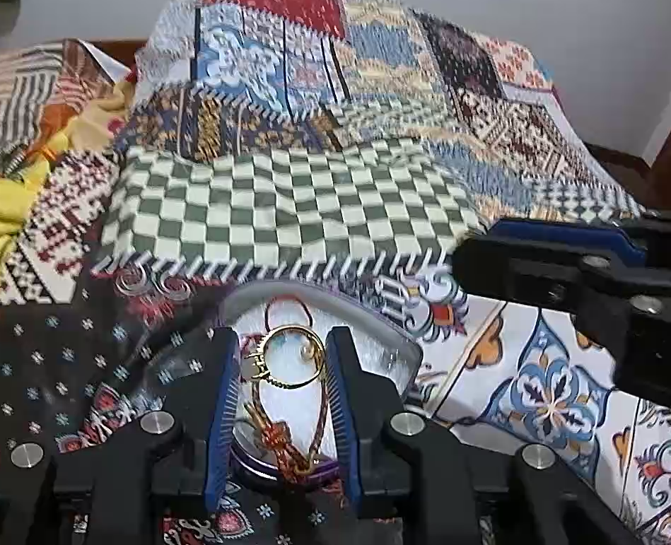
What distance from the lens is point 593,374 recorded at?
262mm

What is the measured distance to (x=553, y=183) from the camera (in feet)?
1.618

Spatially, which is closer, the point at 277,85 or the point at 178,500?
the point at 178,500

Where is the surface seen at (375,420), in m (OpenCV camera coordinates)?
(0.009, 0.031, 0.088)

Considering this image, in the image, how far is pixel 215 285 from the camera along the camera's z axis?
0.787 ft

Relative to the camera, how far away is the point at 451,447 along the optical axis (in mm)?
78

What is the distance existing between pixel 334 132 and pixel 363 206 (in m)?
0.188

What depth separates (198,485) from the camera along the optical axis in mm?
68

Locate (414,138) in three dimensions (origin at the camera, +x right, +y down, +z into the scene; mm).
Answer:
(81, -131, 414)

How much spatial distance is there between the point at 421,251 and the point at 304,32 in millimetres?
480

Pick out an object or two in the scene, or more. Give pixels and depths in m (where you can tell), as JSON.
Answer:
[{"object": "clear round dish", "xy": [389, 350]}, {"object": "patchwork bedspread", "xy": [283, 200], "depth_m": 0.284}, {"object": "gold ring", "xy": [294, 355]}]

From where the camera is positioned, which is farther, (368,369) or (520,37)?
(520,37)

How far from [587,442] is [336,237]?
208mm

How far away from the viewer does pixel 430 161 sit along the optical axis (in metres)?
0.354

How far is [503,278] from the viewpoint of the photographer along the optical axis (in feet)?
0.395

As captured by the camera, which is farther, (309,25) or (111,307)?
(309,25)

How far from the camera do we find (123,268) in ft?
0.718

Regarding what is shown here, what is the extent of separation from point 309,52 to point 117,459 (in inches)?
24.44
